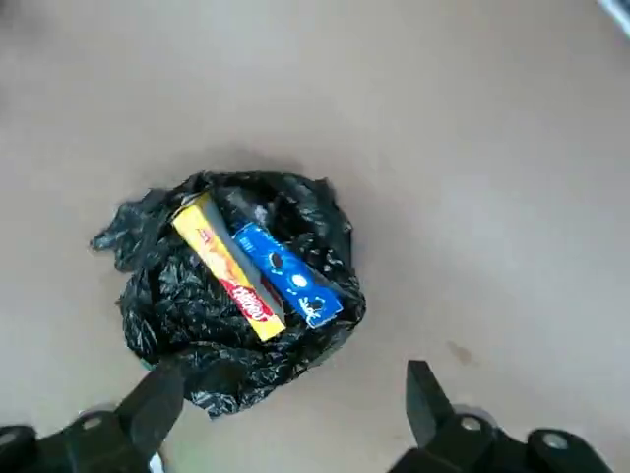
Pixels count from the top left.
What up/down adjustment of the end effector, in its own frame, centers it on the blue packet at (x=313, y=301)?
down by 7.7 cm
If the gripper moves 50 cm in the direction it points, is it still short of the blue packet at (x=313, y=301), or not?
nope
